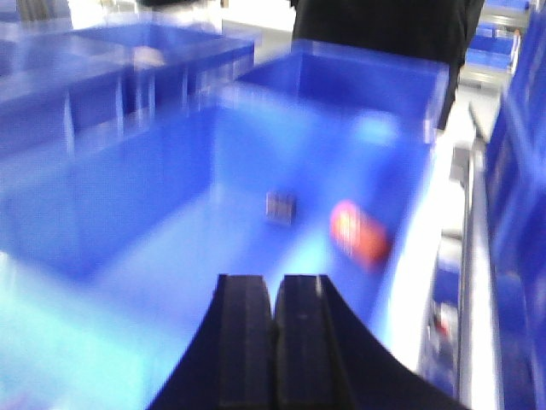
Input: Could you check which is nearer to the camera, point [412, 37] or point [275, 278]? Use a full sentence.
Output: When point [412, 37] and point [275, 278] are compared by distance to the camera, the closer is point [275, 278].
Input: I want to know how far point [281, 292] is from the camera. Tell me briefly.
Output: Point [281, 292] sits 107 mm from the camera.
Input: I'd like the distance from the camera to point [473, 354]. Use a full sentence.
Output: In this image, the depth of point [473, 354] is roughly 465 mm.
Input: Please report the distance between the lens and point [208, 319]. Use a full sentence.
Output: The estimated depth of point [208, 319] from the camera is 94 mm.
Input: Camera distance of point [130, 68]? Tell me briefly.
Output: From the lens, point [130, 68] is about 646 mm away.
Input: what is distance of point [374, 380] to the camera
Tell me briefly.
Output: Point [374, 380] lies at roughly 76 mm from the camera.
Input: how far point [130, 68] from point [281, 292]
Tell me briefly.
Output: The estimated distance from point [281, 292] to point [130, 68] is 615 mm.
